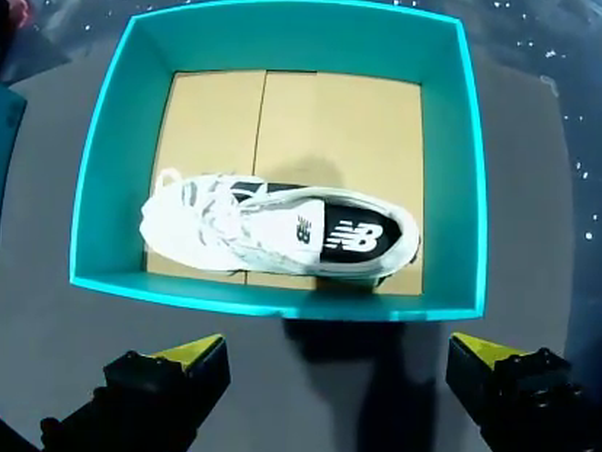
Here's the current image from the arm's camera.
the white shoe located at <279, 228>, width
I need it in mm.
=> Something like 78 millimetres.
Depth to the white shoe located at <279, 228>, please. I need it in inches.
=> Looks like 10.4 inches.
